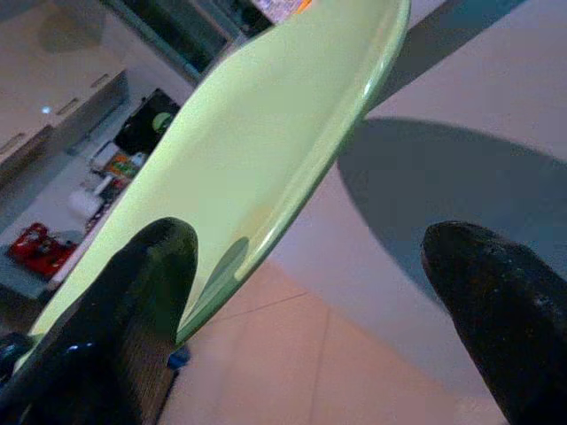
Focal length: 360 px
Roughly how far is the point at 558,71 from the point at 481,77 in the actual scene?
2.0 in
How much distance separates the camera from the point at 507,367?
2.7 in
Tell me if the point at 481,77 is farther away than the point at 532,165. Write 1 for yes and 0 for no.
0
Is the point at 116,233 or the point at 321,153 the nearer one?
the point at 321,153
